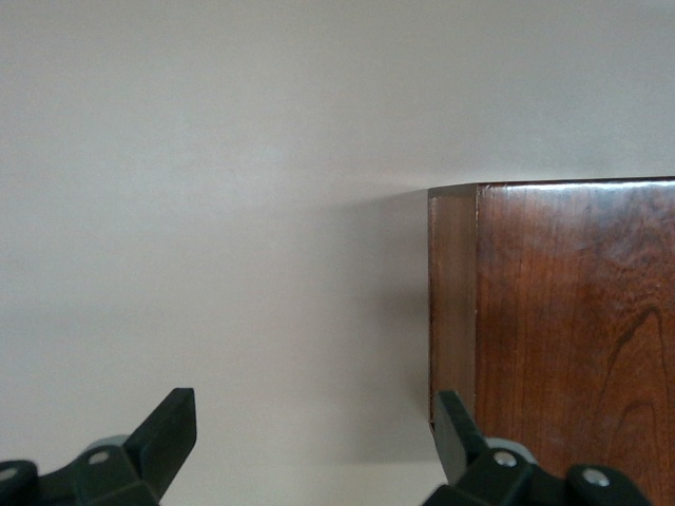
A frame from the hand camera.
Prompt: The wooden box at pixel column 552, row 274 sits on which side of the fingers, left or right?
Response: Right.

Prompt: Robot, how far forward along the gripper's axis is the wooden box at pixel column 552, row 274 from your fingertips? I need it in centimeters.
Response: ~19.8 cm.

